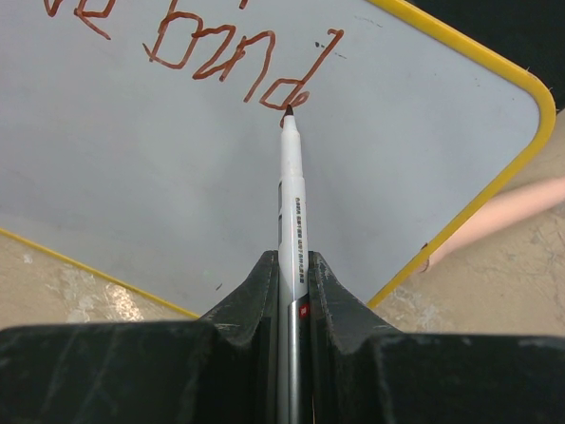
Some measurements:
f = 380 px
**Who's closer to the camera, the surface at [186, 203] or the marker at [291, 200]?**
The marker at [291, 200]

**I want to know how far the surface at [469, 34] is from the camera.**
35.1 cm

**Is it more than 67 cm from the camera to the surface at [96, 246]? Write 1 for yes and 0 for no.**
0

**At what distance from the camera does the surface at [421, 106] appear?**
16.6 cm

